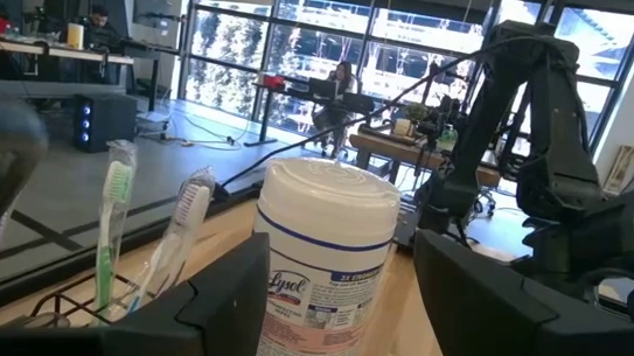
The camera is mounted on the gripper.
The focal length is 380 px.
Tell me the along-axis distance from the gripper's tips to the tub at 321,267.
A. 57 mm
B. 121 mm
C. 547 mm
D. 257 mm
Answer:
B.
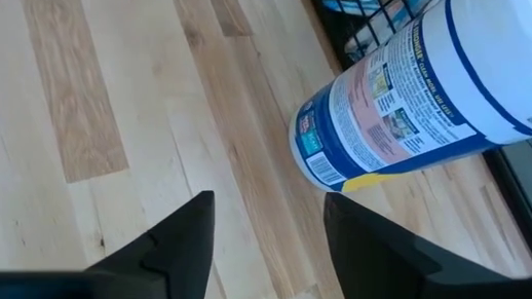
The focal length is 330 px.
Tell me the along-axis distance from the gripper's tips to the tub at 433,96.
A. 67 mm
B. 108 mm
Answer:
B.
